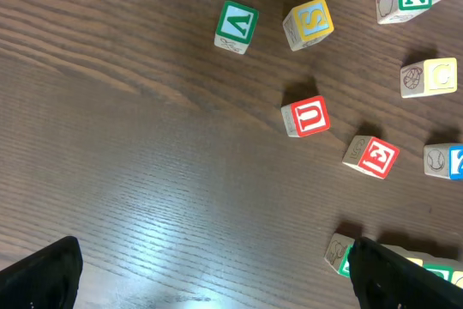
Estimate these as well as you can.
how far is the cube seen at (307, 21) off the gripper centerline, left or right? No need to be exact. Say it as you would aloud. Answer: right by eight centimetres
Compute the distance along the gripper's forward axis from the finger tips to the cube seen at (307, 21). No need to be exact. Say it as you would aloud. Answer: nineteen centimetres
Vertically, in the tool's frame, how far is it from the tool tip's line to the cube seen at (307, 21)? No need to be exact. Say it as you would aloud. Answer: up by seven centimetres
